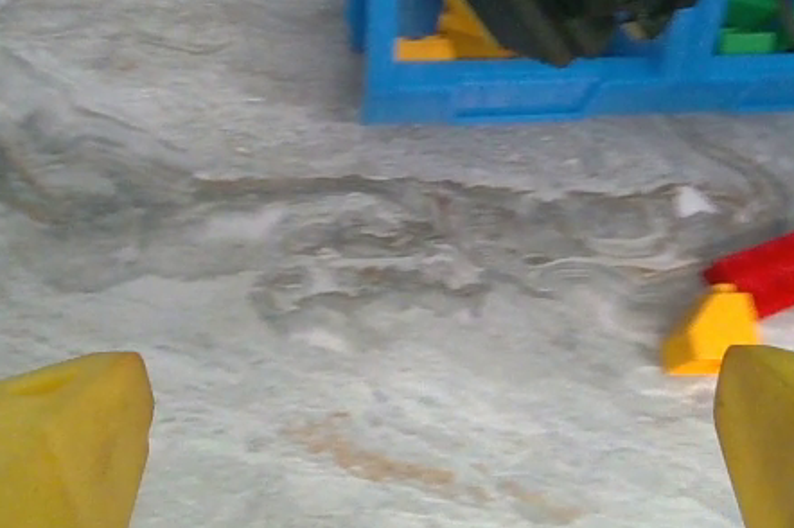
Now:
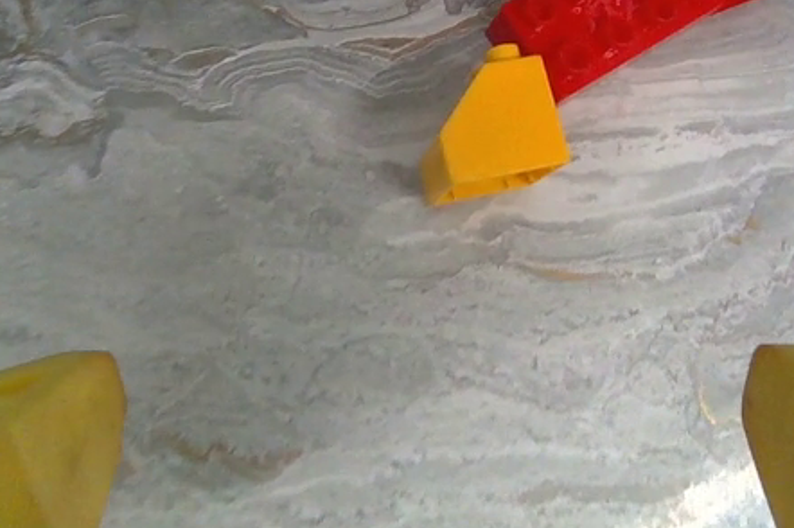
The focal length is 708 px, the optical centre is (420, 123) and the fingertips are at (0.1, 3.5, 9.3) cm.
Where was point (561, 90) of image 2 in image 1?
[751, 317]
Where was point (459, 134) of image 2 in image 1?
[699, 331]
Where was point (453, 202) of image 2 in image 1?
[680, 374]
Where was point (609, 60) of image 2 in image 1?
[781, 304]
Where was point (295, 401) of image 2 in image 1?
[582, 479]
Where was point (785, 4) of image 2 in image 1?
out of view
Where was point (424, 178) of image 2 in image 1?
[663, 356]
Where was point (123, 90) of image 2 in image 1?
[493, 270]
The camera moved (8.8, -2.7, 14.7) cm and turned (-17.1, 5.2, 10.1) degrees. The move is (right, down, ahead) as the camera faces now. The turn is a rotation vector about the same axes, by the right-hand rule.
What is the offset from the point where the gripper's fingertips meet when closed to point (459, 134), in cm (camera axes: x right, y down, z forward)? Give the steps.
In image 1: (699, 331)
Lens distortion: small
Without the rotation = (699, 331) rotated by (17.1, -5.2, -10.1) degrees = (632, 69)
Disparity in x = 632 - 459 = 173 px
Pixels from centre = 632 - 420 = 212 px
Depth = (focal length · move right - pixels from centre · move ahead) / disparity = (708 · 8.8 - 212 · 14.7) / 173 = (6230.4 - 3116.4) / 173 = 3114 / 173 = 18.0 cm
Right of the camera = (x - centre x) · depth / focal length = (459 - 420) · 18.0 / 708 = 1.0 cm
Down from the camera = (y - centre y) · depth / focal length = (134 - 123) · 18.0 / 708 = 0.3 cm
From the fingertips = (right, down, depth) - fingertips = (1.0, 0.3, 18.0) - (0.1, 3.5, 9.3) = (0.9, -3.2, 8.7) cm
If I closed now, would that point be between the fingertips? no
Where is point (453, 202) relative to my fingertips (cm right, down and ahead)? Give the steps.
In image 1: (680, 374)
Lens distortion: small
Without the rotation = (680, 374) rotated by (17.1, -5.2, -10.1) degrees = (618, 111)
Disparity in x = 618 - 453 = 165 px
Pixels from centre = 618 - 420 = 198 px
Depth = (focal length · move right - pixels from centre · move ahead) / disparity = (708 · 8.8 - 198 · 14.7) / 165 = (6230.4 - 2910.6) / 165 = 3319.8 / 165 = 20.1 cm
Right of the camera = (x - centre x) · depth / focal length = (453 - 420) · 20.1 / 708 = 0.9 cm
Down from the camera = (y - centre y) · depth / focal length = (202 - 123) · 20.1 / 708 = 2.2 cm
From the fingertips = (right, down, depth) - fingertips = (0.9, 2.2, 20.1) - (0.1, 3.5, 9.3) = (0.8, -1.3, 10.8) cm
If I closed now, would that point be between the fingertips? no
